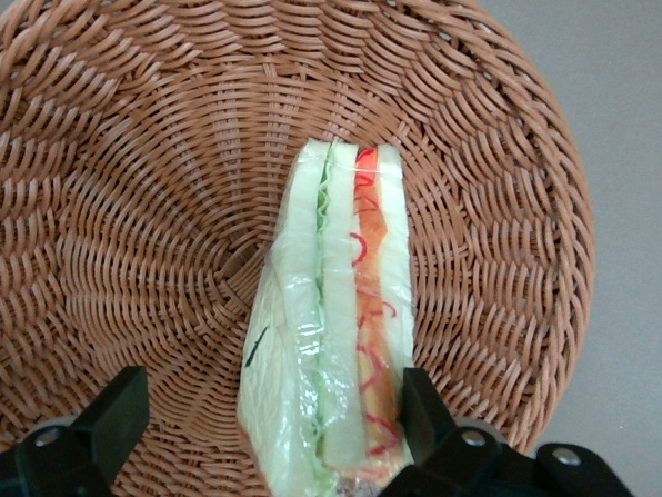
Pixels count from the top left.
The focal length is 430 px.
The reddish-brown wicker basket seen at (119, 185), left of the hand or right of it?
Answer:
left
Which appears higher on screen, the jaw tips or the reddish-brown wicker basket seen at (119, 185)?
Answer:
the reddish-brown wicker basket seen at (119, 185)
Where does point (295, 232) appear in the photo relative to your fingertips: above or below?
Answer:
above
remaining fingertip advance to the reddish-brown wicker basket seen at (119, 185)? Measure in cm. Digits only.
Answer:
7
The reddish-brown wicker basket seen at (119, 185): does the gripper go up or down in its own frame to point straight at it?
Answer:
up
